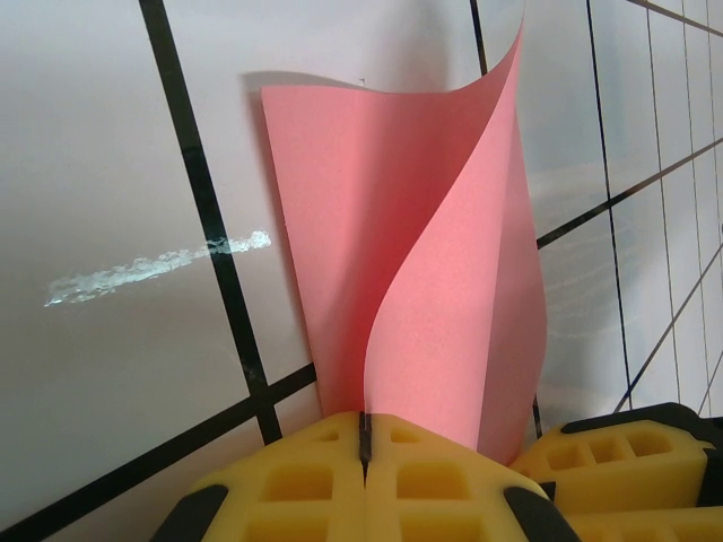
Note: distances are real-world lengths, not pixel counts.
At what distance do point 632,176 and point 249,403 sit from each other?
24.2 centimetres

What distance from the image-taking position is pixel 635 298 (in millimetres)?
242

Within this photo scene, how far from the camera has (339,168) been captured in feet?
0.305

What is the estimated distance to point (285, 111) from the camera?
3.39 inches

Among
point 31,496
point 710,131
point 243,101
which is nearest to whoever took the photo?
point 31,496

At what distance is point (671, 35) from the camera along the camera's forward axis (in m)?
0.301

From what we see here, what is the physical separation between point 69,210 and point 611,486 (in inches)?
5.67

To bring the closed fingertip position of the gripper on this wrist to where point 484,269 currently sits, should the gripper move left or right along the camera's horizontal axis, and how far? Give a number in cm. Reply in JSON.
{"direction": "right", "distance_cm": 3.1}

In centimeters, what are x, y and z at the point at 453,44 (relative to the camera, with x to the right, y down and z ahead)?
(2.7, -6.5, 12.6)

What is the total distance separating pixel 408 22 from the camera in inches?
4.44

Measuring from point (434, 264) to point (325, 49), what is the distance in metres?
0.053

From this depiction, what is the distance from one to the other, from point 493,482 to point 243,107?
7.5cm

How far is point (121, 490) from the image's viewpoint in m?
0.067

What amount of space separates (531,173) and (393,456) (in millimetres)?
121

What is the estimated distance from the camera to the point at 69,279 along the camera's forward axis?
0.062 metres

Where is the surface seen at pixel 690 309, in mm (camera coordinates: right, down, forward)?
(253, 28, 338)

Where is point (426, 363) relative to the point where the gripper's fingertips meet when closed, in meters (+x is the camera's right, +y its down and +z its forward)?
(0.014, -0.013, 0.012)

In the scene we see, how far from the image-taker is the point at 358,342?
9.6cm

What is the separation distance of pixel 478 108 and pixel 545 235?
0.071 m

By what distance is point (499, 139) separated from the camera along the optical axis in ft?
0.377

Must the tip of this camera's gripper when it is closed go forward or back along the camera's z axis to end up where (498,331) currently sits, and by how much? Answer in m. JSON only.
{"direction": "forward", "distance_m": 0.043}

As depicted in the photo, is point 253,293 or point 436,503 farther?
point 253,293

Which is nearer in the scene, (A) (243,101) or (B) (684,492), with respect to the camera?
(A) (243,101)

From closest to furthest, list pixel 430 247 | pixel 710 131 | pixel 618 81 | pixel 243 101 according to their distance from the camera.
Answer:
pixel 243 101 → pixel 430 247 → pixel 618 81 → pixel 710 131

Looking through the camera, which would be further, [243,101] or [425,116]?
[425,116]

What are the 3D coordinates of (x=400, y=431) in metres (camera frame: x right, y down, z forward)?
(0.007, 0.029, 0.082)

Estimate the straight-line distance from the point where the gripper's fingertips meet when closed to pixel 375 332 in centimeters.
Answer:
2.2
